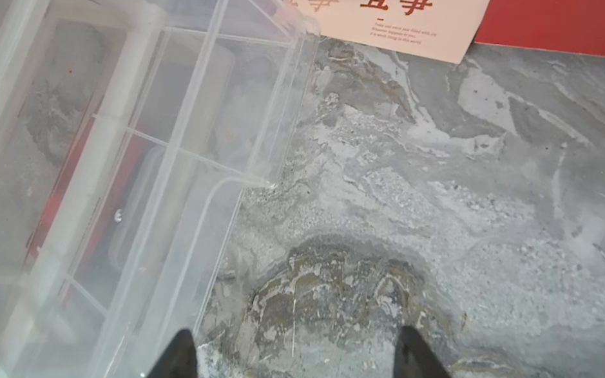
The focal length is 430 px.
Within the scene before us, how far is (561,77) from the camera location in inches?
7.56

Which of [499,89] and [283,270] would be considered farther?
[283,270]

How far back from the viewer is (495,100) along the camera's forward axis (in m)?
0.208

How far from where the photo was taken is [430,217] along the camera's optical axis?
0.219m

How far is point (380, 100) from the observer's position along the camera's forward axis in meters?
0.244

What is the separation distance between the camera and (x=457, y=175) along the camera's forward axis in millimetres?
213

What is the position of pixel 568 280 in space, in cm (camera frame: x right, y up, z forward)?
(10.6, -3.2, 18.3)

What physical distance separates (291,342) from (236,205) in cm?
8.7

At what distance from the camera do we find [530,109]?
0.649ft

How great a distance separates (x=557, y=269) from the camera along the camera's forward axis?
0.185 m

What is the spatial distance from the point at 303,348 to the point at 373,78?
145 mm

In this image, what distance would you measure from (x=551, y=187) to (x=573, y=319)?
4.8 cm

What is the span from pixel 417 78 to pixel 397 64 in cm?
1.6

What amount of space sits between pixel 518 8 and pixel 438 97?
0.185 feet

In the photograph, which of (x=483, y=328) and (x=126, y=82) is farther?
(x=126, y=82)

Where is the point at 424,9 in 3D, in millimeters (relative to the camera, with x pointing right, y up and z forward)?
(70, 96, 234)

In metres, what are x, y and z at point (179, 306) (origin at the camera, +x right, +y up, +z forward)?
(-0.083, -0.069, 0.306)

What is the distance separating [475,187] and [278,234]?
0.118m

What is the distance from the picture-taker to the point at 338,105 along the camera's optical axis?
0.856 feet

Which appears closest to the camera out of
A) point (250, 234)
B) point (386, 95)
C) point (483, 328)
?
point (483, 328)

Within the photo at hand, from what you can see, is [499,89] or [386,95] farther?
[386,95]

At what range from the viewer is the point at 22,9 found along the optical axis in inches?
8.41

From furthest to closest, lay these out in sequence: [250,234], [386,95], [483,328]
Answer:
[250,234] > [386,95] > [483,328]
